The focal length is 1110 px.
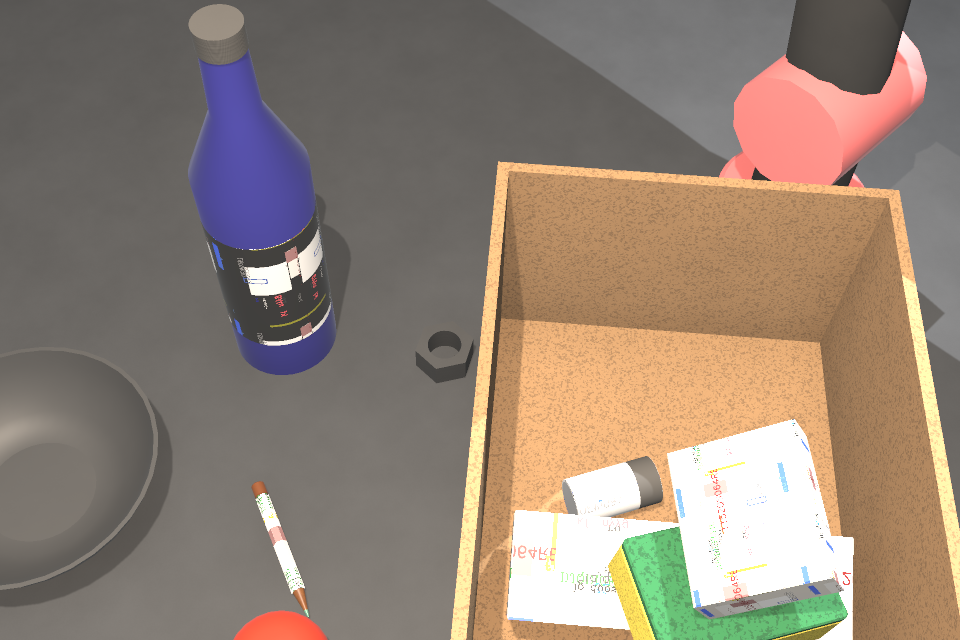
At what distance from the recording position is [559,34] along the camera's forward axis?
3.457 feet

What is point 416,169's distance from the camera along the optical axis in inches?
37.49

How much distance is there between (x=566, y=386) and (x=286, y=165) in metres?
0.275

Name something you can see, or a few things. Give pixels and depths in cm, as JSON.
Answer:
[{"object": "battery", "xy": [614, 489], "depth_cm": 74.3}, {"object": "pencil", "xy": [280, 544], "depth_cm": 74.5}]

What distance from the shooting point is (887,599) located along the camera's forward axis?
2.171 ft

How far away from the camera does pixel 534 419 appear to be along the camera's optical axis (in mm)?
810

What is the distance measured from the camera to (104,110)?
0.987m

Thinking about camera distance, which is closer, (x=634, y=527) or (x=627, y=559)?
(x=627, y=559)

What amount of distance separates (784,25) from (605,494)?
1.818 feet

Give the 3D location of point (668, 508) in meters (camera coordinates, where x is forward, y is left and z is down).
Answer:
(0.771, -0.131, 0.131)

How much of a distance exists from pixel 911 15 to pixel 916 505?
0.626 meters

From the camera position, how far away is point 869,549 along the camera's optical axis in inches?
27.59

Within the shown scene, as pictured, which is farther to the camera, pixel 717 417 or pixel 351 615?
pixel 717 417

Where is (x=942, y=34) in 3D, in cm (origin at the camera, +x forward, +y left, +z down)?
(106.2, -44.1, -27.2)

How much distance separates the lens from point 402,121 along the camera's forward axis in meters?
0.985

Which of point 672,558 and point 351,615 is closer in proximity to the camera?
point 672,558

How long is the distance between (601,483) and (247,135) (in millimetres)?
321

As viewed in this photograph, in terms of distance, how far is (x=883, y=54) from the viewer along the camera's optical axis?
2.435ft
